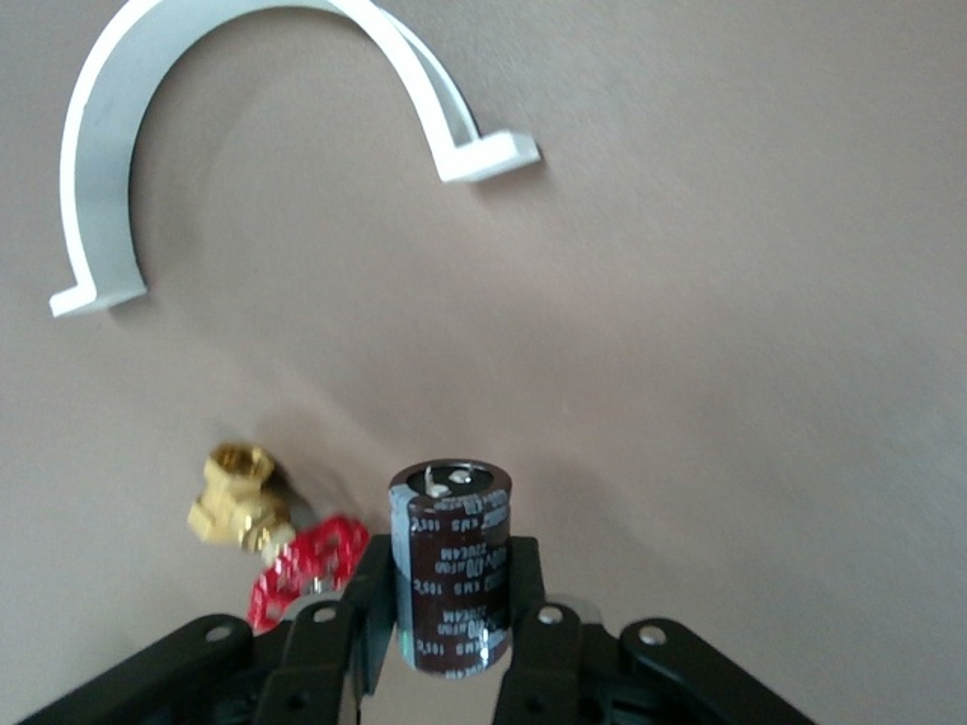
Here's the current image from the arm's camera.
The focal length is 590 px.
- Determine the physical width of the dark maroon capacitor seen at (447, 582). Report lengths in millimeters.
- 27mm
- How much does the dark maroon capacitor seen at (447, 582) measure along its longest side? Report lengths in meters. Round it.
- 0.05m
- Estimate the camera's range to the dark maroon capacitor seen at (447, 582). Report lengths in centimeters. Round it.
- 14cm
